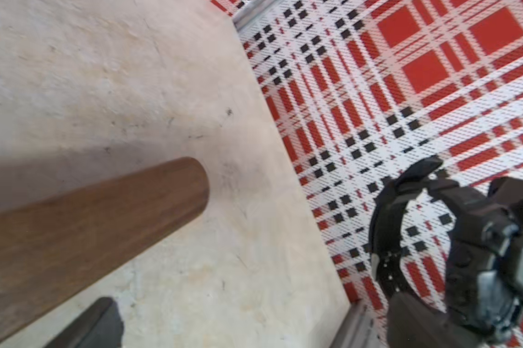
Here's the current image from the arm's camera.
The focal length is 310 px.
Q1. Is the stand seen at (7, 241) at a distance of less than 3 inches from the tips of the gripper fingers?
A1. Nope

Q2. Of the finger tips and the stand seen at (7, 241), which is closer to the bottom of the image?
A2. The finger tips

